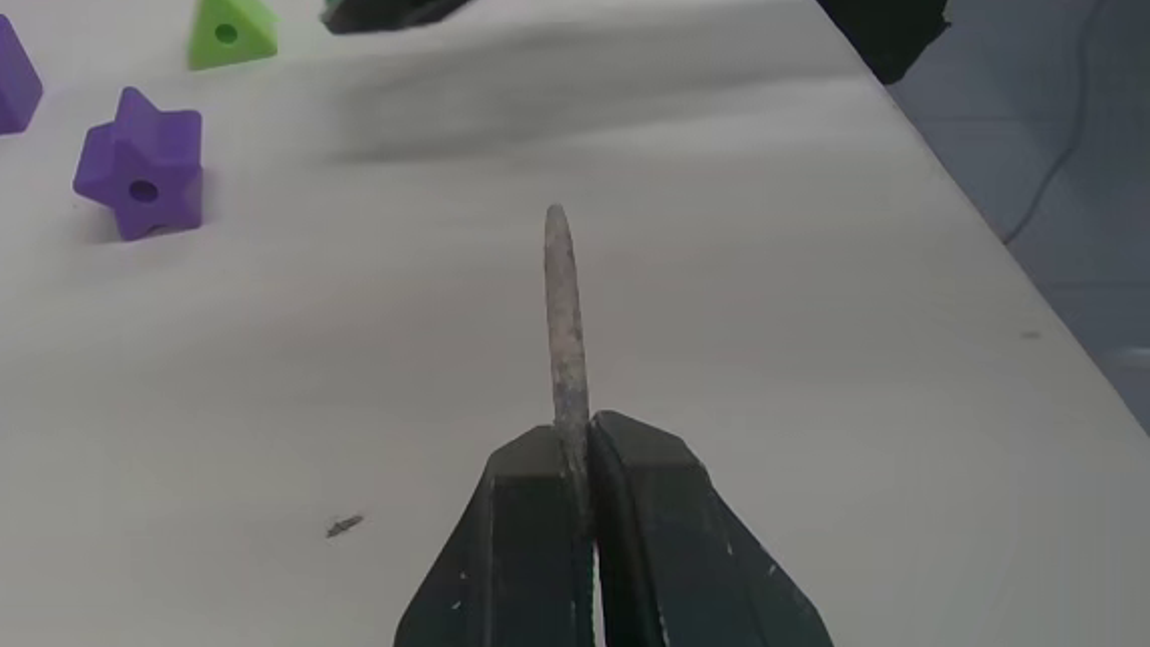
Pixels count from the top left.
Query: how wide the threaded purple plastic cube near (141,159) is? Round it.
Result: 3 centimetres
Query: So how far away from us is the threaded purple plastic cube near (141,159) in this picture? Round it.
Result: 21 centimetres
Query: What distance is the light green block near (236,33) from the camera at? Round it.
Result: 29 centimetres
